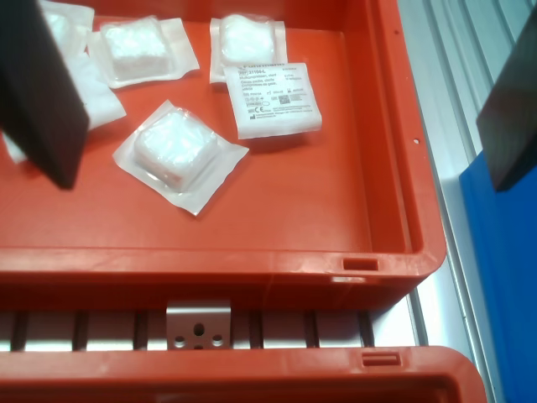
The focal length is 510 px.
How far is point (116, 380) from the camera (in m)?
0.267
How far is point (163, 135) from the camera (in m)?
0.390
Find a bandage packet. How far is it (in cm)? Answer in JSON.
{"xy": [172, 153], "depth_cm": 38.5}
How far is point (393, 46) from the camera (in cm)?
39.8
